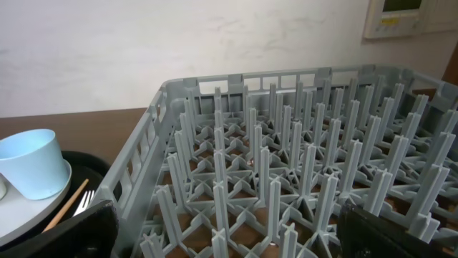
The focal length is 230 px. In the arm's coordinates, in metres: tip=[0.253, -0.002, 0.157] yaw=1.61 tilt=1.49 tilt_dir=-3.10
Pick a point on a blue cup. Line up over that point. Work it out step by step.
Blue cup: pixel (31, 172)
Going straight down, the gripper lands: below the image
Error right in the image ≈ -0.273 m
Error up in the image ≈ 0.175 m
Image right, in the arm's axes = (cos(yaw), sin(yaw)) = (cos(1.61), sin(1.61)) = (-0.039, 0.999)
Image up, in the arm's axes = (-sin(yaw), cos(yaw)) = (-0.999, -0.039)
Move = error right × image right + error up × image up = -0.273 × (-0.039, 0.999) + 0.175 × (-0.999, -0.039) = (-0.164, -0.280) m
New position = tip + move = (0.253, -0.002) + (-0.164, -0.280) = (0.089, -0.282) m
Length of the move = √((-0.164)² + (-0.280)²) = 0.324 m
Lined up before moving (within 0.02 m)? 0.324 ≥ 0.02, so no
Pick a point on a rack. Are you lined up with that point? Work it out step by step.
Rack: pixel (286, 165)
Going straight down, the gripper lands: below the image
Error right in the image ≈ 0.081 m
Error up in the image ≈ 0.223 m
Image right, in the arm's axes = (cos(yaw), sin(yaw)) = (cos(1.61), sin(1.61)) = (-0.039, 0.999)
Image up, in the arm's axes = (-sin(yaw), cos(yaw)) = (-0.999, -0.039)
Move = error right × image right + error up × image up = 0.081 × (-0.039, 0.999) + 0.223 × (-0.999, -0.039) = (-0.226, 0.072) m
New position = tip + move = (0.253, -0.002) + (-0.226, 0.072) = (0.027, 0.070) m
Length of the move = √((-0.226)² + 0.072²) = 0.237 m
Lined up (within 0.02 m)? 0.237 ≥ 0.02, so no
